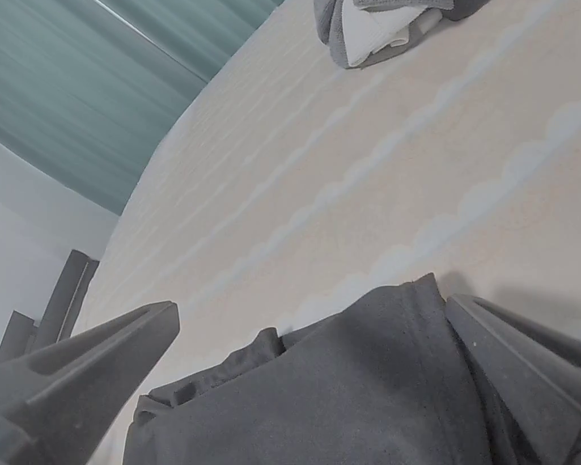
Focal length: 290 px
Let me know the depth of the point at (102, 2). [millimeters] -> 1077 mm.
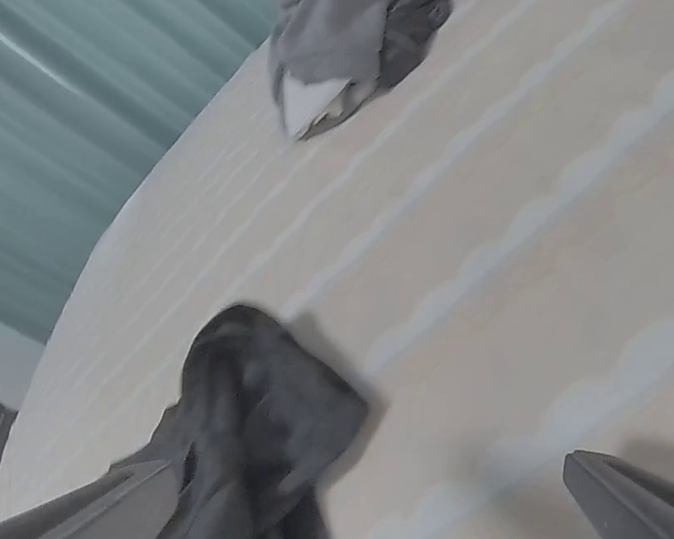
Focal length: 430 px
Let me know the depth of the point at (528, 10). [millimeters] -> 245 mm.
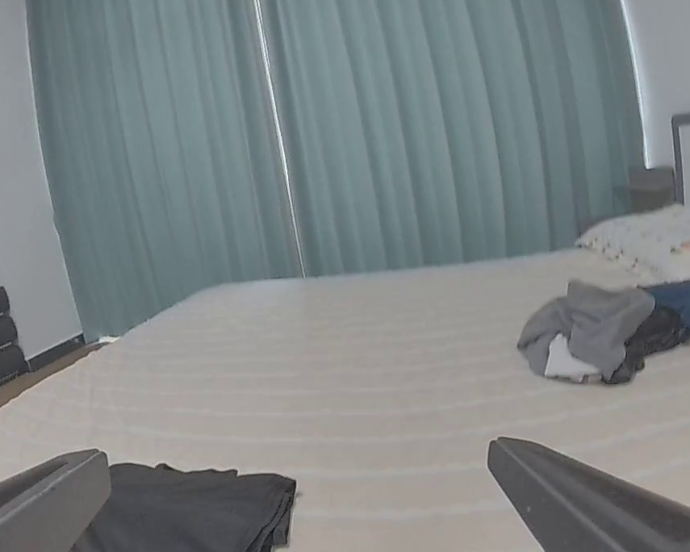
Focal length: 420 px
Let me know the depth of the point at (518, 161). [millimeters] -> 1809 mm.
